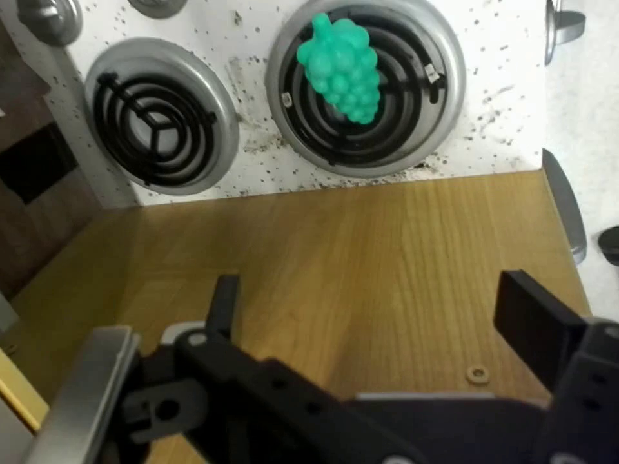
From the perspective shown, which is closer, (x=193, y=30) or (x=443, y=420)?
(x=443, y=420)

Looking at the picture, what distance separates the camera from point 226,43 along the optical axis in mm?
338

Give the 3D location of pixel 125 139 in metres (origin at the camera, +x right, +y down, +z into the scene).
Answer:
(-0.155, -0.078, 0.392)

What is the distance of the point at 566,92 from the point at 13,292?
87.8cm

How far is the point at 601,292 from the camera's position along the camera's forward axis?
107.0 cm

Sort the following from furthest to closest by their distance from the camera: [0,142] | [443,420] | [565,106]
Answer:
[565,106] > [0,142] > [443,420]

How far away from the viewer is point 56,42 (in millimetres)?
365

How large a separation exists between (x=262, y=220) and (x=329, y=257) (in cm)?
8.1

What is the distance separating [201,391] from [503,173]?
0.296m

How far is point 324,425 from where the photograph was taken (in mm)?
78

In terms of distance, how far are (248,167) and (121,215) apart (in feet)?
0.467

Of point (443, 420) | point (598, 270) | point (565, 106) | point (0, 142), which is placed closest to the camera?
point (443, 420)

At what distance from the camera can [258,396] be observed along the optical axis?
0.282 feet

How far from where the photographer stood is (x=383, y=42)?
0.300 meters

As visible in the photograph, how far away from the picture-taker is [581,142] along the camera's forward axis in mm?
890

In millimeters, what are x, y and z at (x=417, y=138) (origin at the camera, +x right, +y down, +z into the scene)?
(74, -64, 329)

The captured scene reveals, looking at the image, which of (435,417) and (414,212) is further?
(414,212)

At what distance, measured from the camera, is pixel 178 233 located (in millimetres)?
391

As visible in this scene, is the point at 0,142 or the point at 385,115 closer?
the point at 385,115

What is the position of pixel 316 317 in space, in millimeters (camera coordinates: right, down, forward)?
(4, 50, 277)

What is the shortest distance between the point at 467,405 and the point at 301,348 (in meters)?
0.177

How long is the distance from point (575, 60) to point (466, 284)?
718 millimetres

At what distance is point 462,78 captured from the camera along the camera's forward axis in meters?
0.304
